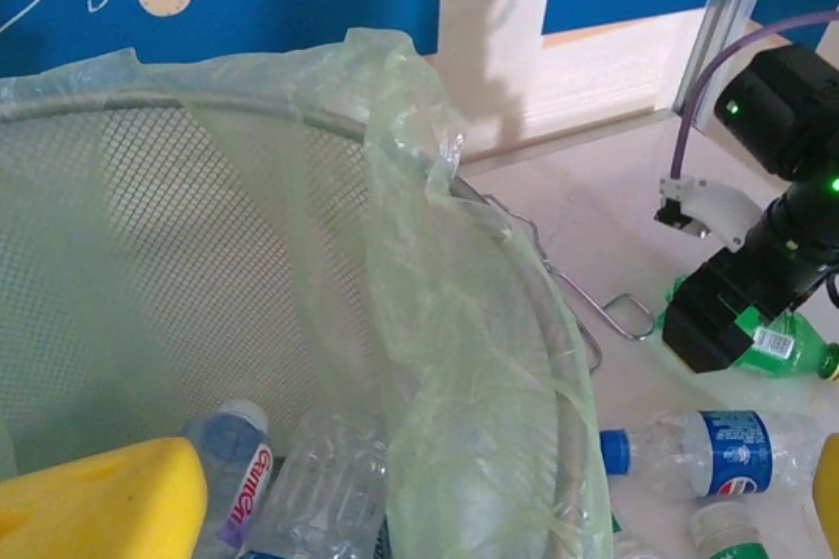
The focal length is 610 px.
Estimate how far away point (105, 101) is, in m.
0.235
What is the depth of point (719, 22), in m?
0.768
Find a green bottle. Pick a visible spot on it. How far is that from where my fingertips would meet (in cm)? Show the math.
Where the fingertips would meet: at (507, 468), depth: about 9.4 cm
Green bottle: at (788, 349), depth: about 48.3 cm
Forward = object depth - fingertip depth = 48.3 - 9.4 = 38.9 cm
Right of the fingertips: about 22.9 cm
Down from the fingertips: about 5.2 cm
Straight-line distance = sqrt(forward^2 + right^2 + down^2) = sqrt(38.9^2 + 22.9^2 + 5.2^2) = 45.4 cm
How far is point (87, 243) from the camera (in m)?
0.259
